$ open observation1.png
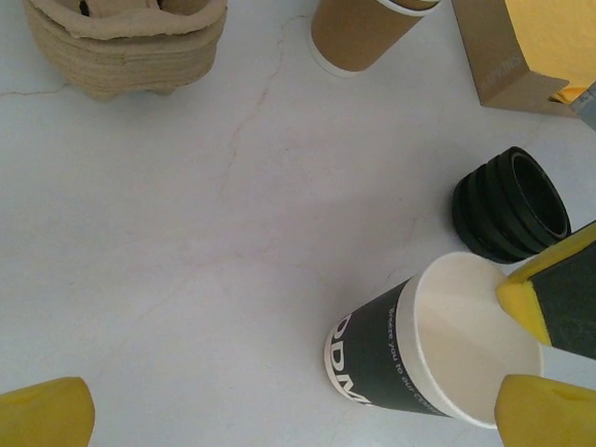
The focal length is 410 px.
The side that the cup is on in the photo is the right.
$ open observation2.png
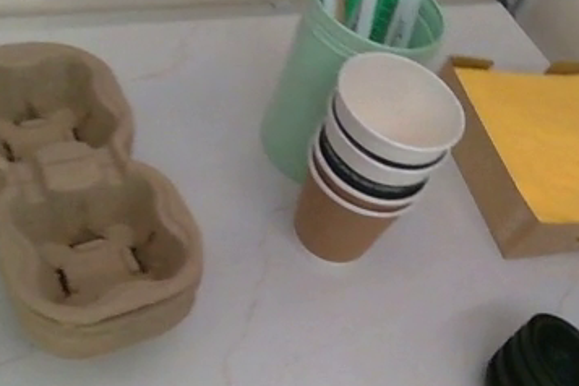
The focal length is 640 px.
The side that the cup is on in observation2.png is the right.
